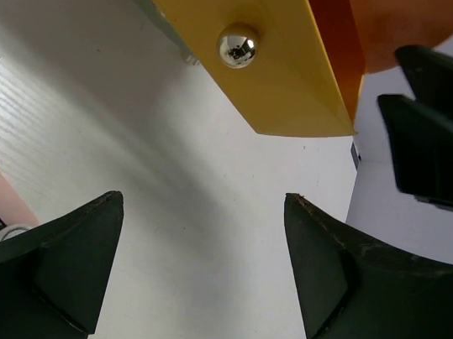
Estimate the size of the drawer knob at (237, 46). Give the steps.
Physical span ~ 2.1 cm
Edges: (237, 25), (237, 68)
Apparent span = 68 - 25 = 43 px
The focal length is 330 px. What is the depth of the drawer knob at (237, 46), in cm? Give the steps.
Distance = focal length * physical span / apparent span = 330 * 2.1 / 43 = 16.1 cm
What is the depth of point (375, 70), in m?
0.244
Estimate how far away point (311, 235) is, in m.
0.107
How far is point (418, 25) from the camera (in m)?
0.200
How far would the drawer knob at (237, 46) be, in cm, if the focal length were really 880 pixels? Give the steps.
Distance = focal length * physical span / apparent span = 880 * 2.1 / 43 = 43.0 cm
